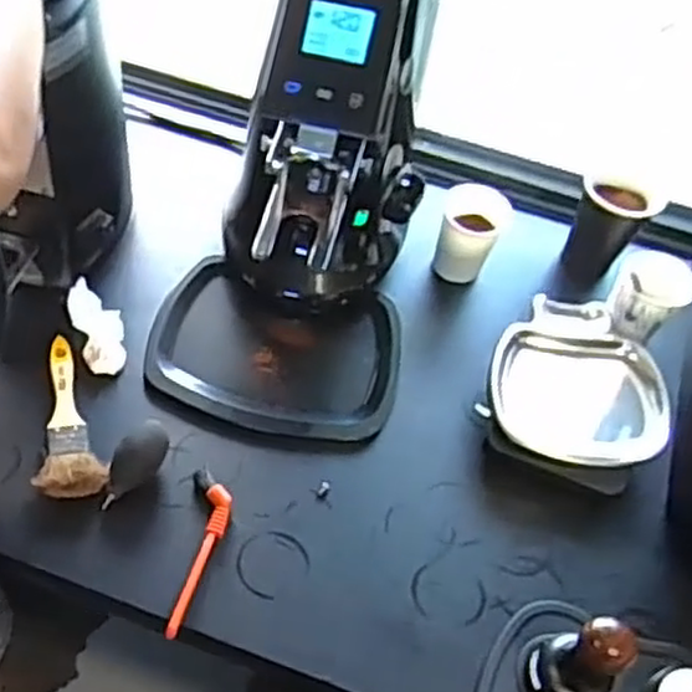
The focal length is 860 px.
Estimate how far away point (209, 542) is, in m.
0.732
